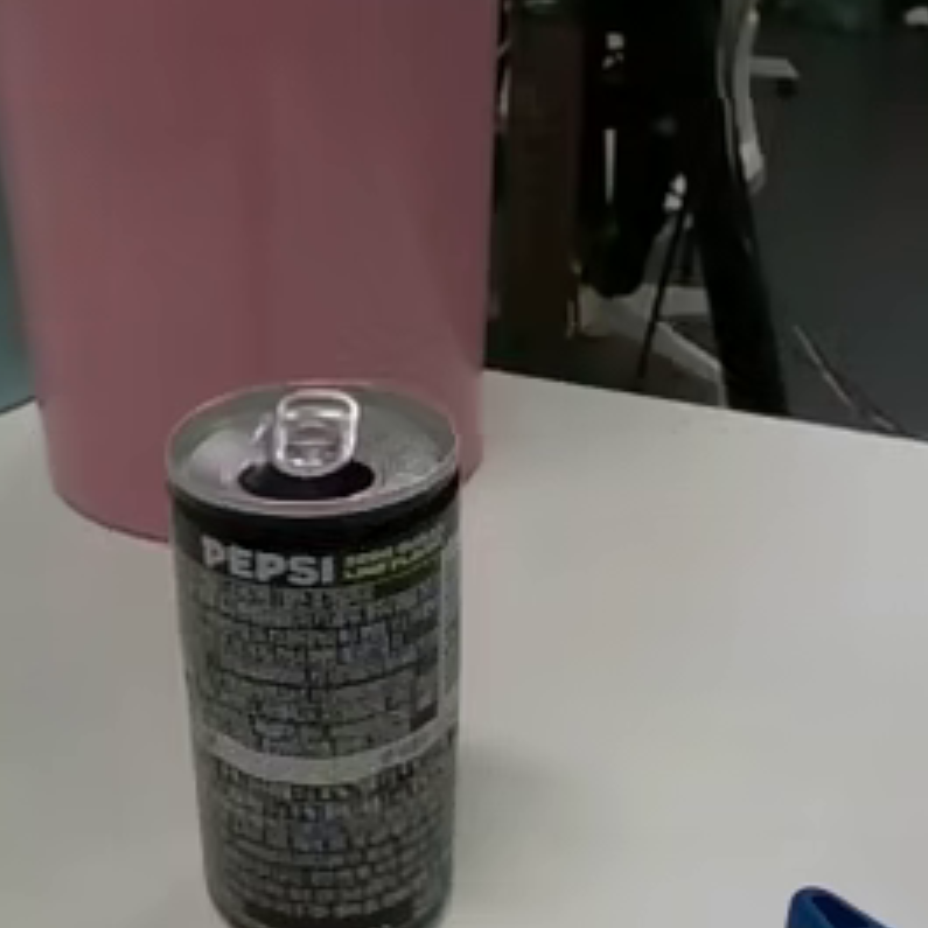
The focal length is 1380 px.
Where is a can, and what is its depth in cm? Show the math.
Location: (320, 681)
Endpoints: (183, 675), (460, 675)
Apparent span = 460 - 183 = 277 px
True span ≈ 5.1 cm
Depth = focal length * true span / apparent span = 1380 * 5.1 / 277 = 25.4 cm
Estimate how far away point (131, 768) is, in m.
0.329
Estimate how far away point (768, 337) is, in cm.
95.3
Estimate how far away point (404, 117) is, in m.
0.366
